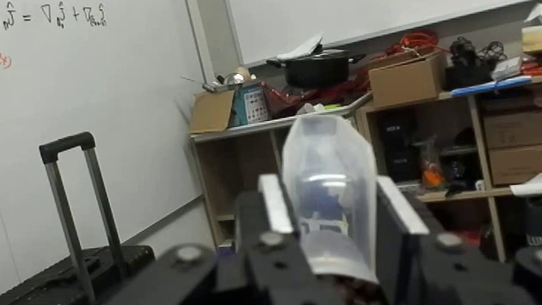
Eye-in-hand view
Checking: how far is point (155, 122) from my camera right now, in meters? Round it.
Answer:
It's about 2.5 m away.
If I'm looking through this camera, how far away is point (286, 295), in meters? Round it.
Answer:
About 0.1 m from the camera.
point (118, 106) further than 4 m from cam
Answer:
nope
Which one's nearer, point (425, 295) or point (258, 70)?
Answer:
Point (425, 295) is nearer.
What depth does the camera see point (118, 68) at, in meters? Round it.
Answer:
Its depth is about 2.4 m.
Along the viewing direction, how far away is point (263, 276), in meters? Round it.
Answer:
0.1 m.
How far off is point (425, 295) from point (258, 70), in meters? Round it.
Answer:
Looks like 2.6 m.
